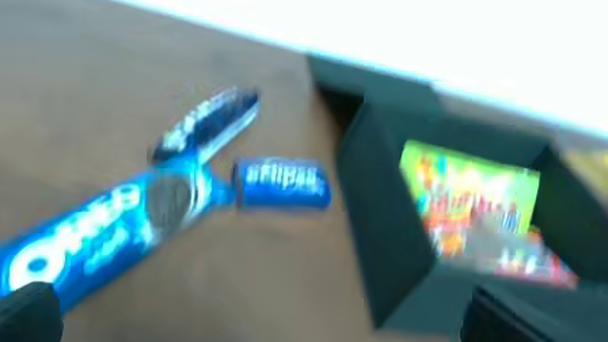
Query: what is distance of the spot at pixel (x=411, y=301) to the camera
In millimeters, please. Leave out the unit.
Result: 293
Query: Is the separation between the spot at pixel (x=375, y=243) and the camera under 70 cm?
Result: yes
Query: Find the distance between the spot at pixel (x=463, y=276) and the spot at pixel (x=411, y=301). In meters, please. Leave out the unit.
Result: 0.037
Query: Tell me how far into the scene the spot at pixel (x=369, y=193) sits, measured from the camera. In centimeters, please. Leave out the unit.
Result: 36.3
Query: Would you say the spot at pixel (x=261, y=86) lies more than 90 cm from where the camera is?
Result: no
